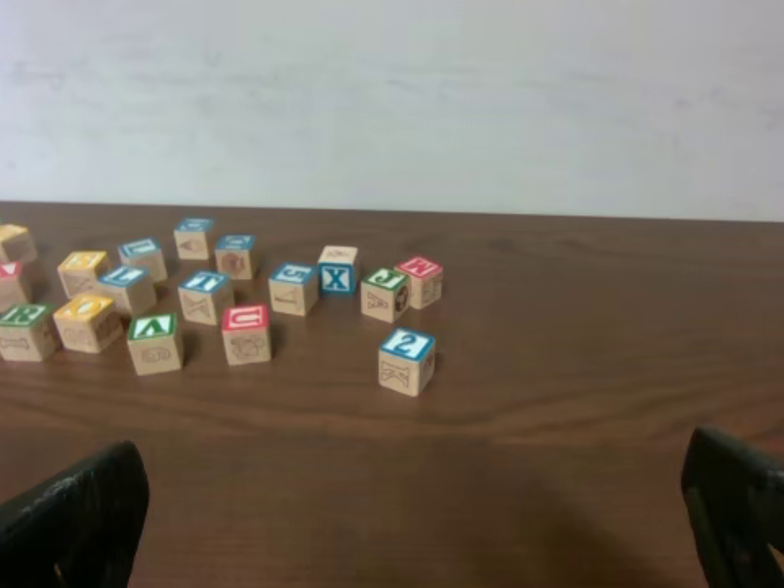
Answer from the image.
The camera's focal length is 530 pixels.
how far forward along the gripper's axis is the cube at (405, 350) relative to the finger tips
Measure in metres.
about 0.226 m
